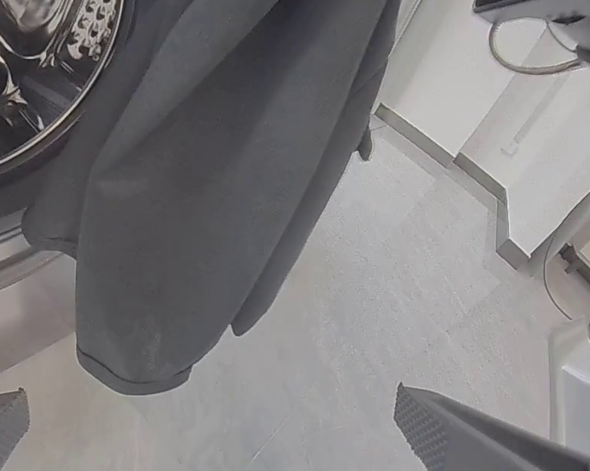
1. Say which is more distant from the camera: the surface at (x=116, y=352) or the surface at (x=58, y=409).
The surface at (x=58, y=409)
2. Is the separation between the surface at (x=370, y=432) and the camera under 40 centimetres? Return a boolean.
False
3. How far is the surface at (x=116, y=352) to the surface at (x=370, y=432)? Use cm.
~70.3 centimetres
4. What's the depth of the surface at (x=486, y=147) in this frame? Use cm.
~249.5 centimetres
5. Camera-to-surface at (x=443, y=267) range? Use cm.
~140.9 centimetres
6. Of the surface at (x=516, y=234) and the surface at (x=124, y=268), which is a longer way from the camera?
The surface at (x=516, y=234)
7. Q: distance between the surface at (x=124, y=268) and the surface at (x=486, y=147)? Use cm.
~277.4 centimetres
8. In three-dimensional space, how far apart are the surface at (x=516, y=234) and the surface at (x=58, y=409)? Use cm.
~193.7 centimetres
